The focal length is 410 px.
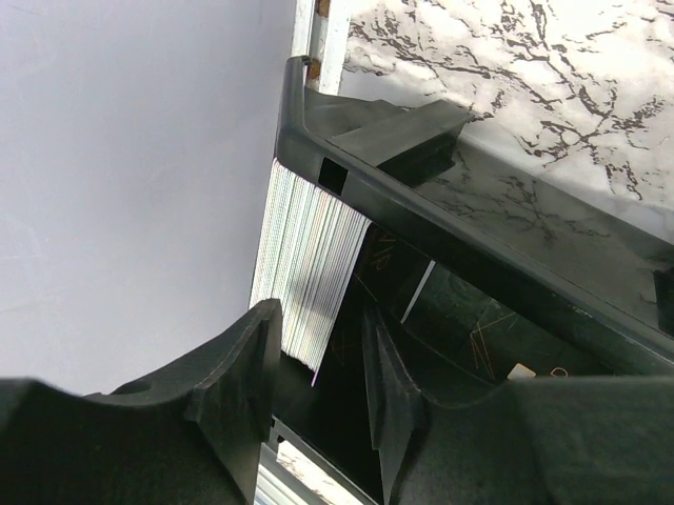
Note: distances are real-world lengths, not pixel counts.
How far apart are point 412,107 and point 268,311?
9.5 cm

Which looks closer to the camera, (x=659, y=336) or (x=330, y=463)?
(x=659, y=336)

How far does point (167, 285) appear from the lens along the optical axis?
0.754 feet

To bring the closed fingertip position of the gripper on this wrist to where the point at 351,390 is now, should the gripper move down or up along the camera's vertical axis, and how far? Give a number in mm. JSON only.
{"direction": "down", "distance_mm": 36}

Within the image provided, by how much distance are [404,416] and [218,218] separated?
194mm

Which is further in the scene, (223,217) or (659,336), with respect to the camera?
(223,217)

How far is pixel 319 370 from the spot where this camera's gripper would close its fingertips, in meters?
0.029

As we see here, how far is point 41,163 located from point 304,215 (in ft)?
0.328

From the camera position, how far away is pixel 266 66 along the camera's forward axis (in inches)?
8.11

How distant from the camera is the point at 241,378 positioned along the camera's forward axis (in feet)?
0.295

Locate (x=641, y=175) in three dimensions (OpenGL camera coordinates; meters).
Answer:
(0.093, 0.025, -0.126)

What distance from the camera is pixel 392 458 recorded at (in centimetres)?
8.0

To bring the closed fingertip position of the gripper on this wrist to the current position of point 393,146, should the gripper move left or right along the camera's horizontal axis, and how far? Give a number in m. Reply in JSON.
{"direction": "right", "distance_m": 0.020}

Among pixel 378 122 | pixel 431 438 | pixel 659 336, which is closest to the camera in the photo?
pixel 431 438

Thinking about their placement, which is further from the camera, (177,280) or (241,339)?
(177,280)

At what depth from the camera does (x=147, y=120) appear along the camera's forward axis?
0.171 metres

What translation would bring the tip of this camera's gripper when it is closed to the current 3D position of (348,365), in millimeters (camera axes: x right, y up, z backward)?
(10, -24, -16)

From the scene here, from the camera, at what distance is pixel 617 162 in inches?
5.03

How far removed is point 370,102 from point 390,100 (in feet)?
0.044

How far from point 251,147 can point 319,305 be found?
0.401 ft

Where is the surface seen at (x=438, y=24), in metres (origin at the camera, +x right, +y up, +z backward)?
(0.034, 0.080, -0.140)

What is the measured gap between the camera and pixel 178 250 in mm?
222

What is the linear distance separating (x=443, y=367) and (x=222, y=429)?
0.045 m

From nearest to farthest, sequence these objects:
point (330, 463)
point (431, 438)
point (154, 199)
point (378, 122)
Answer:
1. point (431, 438)
2. point (378, 122)
3. point (330, 463)
4. point (154, 199)

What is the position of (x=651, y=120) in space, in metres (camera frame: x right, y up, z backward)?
(0.090, 0.040, -0.119)

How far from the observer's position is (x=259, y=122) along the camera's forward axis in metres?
0.221

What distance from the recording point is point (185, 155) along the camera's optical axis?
19.5 cm
